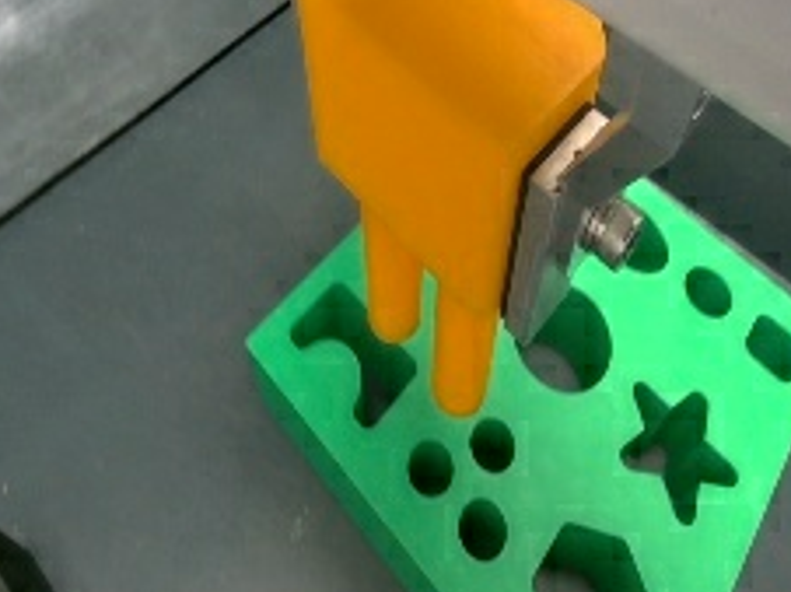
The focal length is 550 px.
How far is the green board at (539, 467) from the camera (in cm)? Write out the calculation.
Physical size ≈ 24.4 cm
Edge pixels: (400, 574), (776, 287)
Size in the image = √((776 − 400)² + (574 − 287)²) = 473 px
Depth = focal length × physical size ÷ size in the image = 550 × 24.4 ÷ 473 = 28.4 cm
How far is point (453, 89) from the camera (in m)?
0.12
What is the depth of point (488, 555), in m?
0.28
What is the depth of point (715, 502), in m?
0.26
